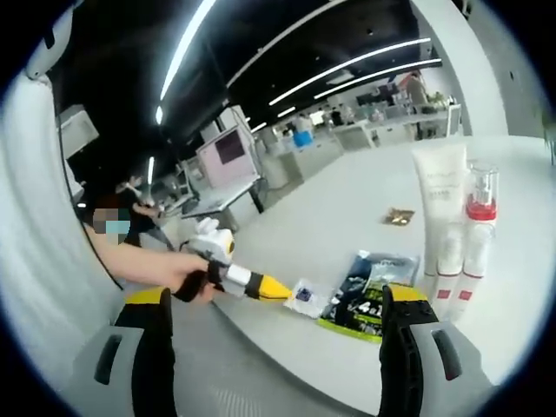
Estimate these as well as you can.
Relative to the camera, the surface at (x=404, y=331) sits at a depth of 5.3 cm.
The straight-line distance between the surface at (x=172, y=277) and the small sachet at pixel (x=308, y=294) is 21.3 cm.
Seen from the camera, the small sachet at pixel (x=308, y=294) lies at a depth of 25.7 cm.
In the depth comparison of the dark sachet at pixel (x=368, y=300) and the surface at (x=328, y=122), the closer one is the dark sachet at pixel (x=368, y=300).
Seen from the camera, the white table at pixel (x=347, y=208) lies at a depth of 49.1 cm.
The surface at (x=327, y=199) appears at a camera distance of 61.4 cm.
Taking depth into account, the dark sachet at pixel (x=368, y=300) and the white table at pixel (x=347, y=208) are 31.7 cm apart.
Measured from the camera, the farther of the surface at (x=330, y=77) and the surface at (x=274, y=117) is the surface at (x=274, y=117).
